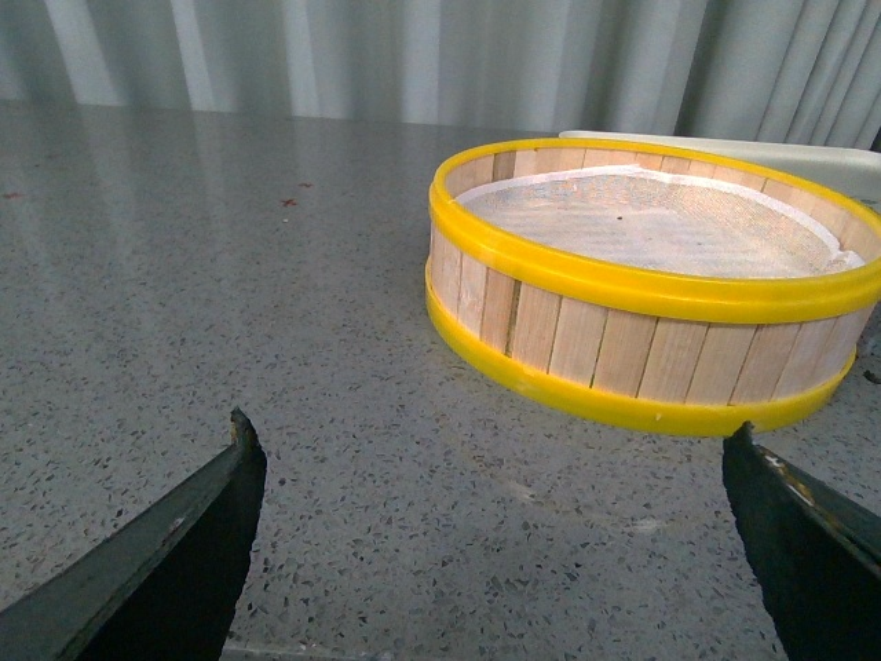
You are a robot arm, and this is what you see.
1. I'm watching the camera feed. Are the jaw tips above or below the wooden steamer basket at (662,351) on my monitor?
Below
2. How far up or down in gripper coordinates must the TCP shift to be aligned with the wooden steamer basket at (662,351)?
Down by 1.4 in
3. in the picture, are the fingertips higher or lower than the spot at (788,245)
Lower
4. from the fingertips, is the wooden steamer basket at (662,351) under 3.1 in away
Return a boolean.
False
